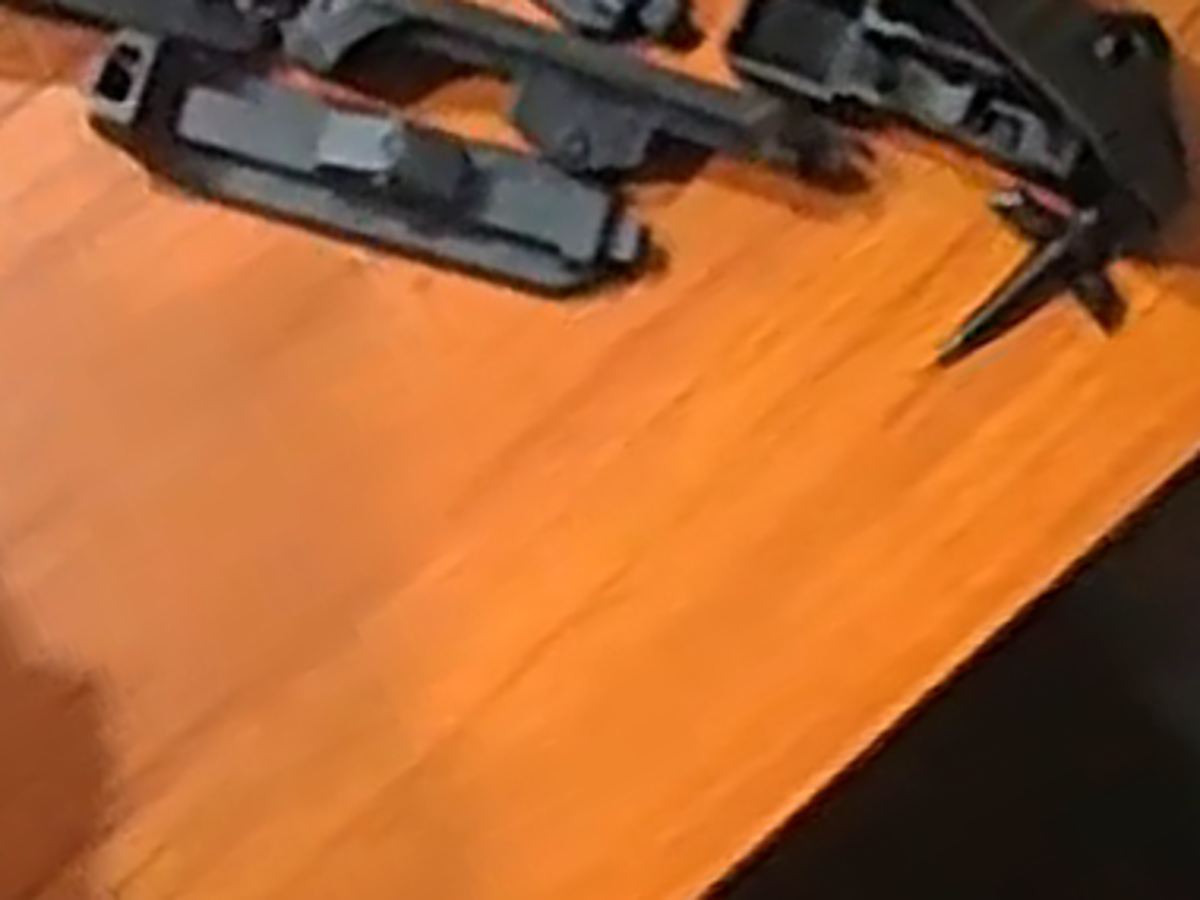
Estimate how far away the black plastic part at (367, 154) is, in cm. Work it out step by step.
Edge pixels: (86, 94), (649, 261)
Actual span ≈ 7.9 cm
Span in the image = √((649 − 86)² + (261 − 94)²) = 587 px
Focal length ≈ 2460 px
Depth = focal length × actual span / span in the image = 2460 × 7.9 / 587 = 33.1 cm
